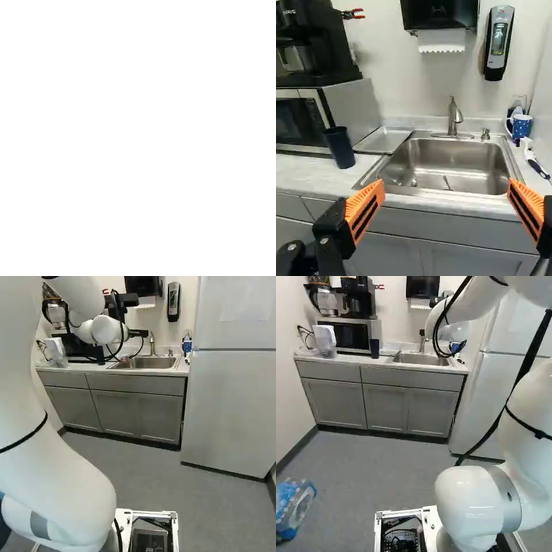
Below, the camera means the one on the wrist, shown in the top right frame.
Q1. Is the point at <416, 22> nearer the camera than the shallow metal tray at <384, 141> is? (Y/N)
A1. Y

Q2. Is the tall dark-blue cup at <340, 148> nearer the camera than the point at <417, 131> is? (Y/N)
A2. Y

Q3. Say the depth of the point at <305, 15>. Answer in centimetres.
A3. 66 centimetres

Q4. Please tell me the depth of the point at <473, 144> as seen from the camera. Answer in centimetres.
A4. 84 centimetres

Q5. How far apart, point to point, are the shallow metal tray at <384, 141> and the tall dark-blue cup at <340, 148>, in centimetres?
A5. 28 centimetres

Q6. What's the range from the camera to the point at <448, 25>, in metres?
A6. 0.61 metres

